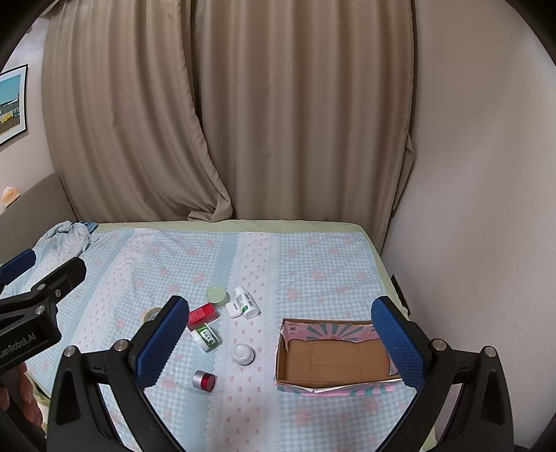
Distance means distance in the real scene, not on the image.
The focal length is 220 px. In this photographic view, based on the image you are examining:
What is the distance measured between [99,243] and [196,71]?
100.7 cm

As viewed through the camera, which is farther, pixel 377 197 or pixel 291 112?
pixel 377 197

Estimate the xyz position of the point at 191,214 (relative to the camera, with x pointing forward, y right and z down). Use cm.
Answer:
(110.3, -46.8, -6.5)

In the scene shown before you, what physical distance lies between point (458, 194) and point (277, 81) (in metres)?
0.801

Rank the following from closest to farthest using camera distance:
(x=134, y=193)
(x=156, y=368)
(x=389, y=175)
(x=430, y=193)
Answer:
1. (x=156, y=368)
2. (x=430, y=193)
3. (x=389, y=175)
4. (x=134, y=193)

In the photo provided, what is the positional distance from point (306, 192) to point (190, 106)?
67.7 centimetres

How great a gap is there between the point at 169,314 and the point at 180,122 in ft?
3.153

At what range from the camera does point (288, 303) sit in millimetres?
657

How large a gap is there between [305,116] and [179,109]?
55.0 centimetres

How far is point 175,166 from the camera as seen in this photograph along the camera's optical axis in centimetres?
94.5

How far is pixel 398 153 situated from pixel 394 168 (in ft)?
0.251

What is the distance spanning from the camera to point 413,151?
30.81 inches

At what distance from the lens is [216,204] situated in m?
1.031

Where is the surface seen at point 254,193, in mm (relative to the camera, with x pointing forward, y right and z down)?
(1039, -114, -160)

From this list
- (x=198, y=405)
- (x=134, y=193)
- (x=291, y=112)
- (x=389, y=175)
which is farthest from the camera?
(x=134, y=193)

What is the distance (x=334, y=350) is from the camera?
1.665ft

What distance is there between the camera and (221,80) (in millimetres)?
750

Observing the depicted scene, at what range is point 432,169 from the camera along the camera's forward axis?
663 millimetres

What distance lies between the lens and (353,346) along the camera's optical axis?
0.512 metres

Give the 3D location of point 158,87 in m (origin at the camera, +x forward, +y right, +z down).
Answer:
(0.691, -0.520, -0.613)

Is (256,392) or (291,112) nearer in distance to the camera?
(256,392)

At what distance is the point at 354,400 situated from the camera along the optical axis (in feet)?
1.238

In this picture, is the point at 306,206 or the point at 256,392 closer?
the point at 256,392
